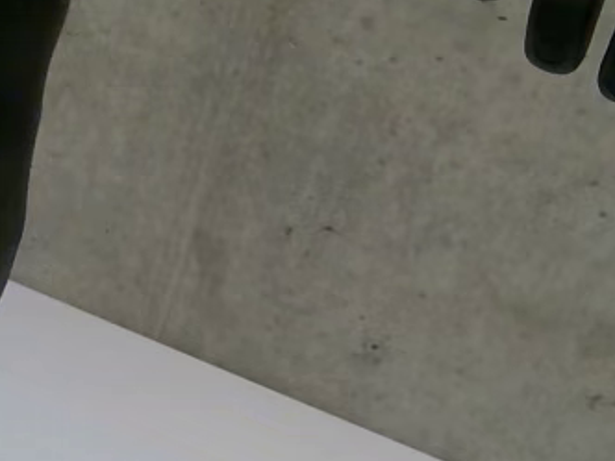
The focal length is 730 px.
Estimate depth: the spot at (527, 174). Approx. 625 millimetres
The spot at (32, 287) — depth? Approx. 766 millimetres
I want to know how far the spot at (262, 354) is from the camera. Approx. 708 millimetres
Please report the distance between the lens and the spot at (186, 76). Approx. 700 millimetres
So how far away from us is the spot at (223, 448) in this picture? Approx. 569 millimetres
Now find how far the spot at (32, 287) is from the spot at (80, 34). Approx. 262 millimetres
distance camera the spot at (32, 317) Approx. 705 millimetres
